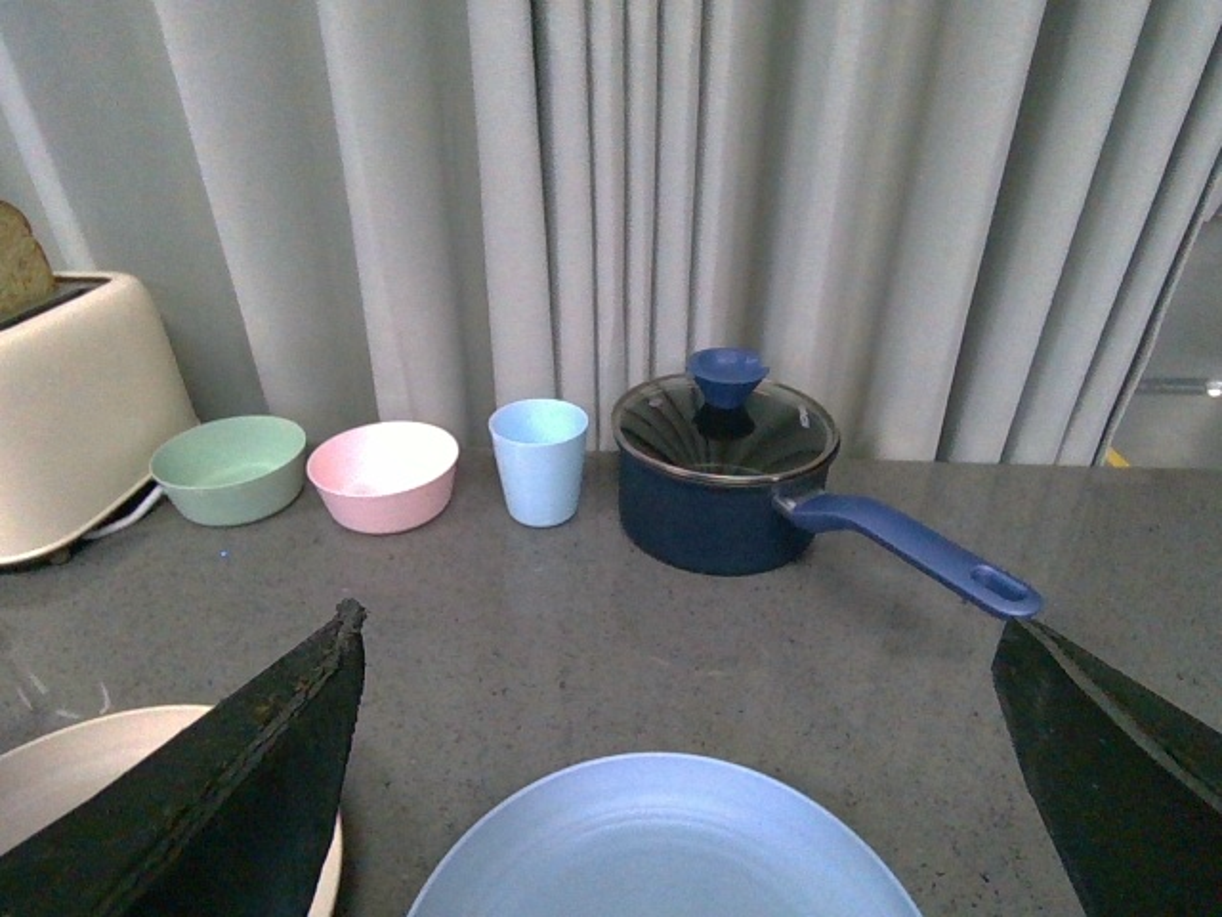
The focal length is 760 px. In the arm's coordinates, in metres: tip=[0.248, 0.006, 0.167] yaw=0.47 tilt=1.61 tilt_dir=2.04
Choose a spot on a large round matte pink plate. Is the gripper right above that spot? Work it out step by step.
Large round matte pink plate: pixel (48, 774)
Going straight down, the gripper lands: below the image
Offset right in the image ≈ -0.294 m
Offset up in the image ≈ 0.182 m
Image right, in the arm's axes = (cos(yaw), sin(yaw)) = (cos(0.47), sin(0.47)) = (0.892, 0.453)
Image up, in the arm's axes = (-sin(yaw), cos(yaw)) = (-0.453, 0.892)
Move = offset right · image right + offset up · image up = -0.294 · (0.892, 0.453) + 0.182 · (-0.453, 0.892) = (-0.345, 0.029) m
New position = tip + move = (0.248, 0.006) + (-0.345, 0.029) = (-0.097, 0.035) m
Length of the move = √((-0.345)² + 0.029²) = 0.346 m
Lined up (within 0.02 m)? 0.346 ≥ 0.02, so no
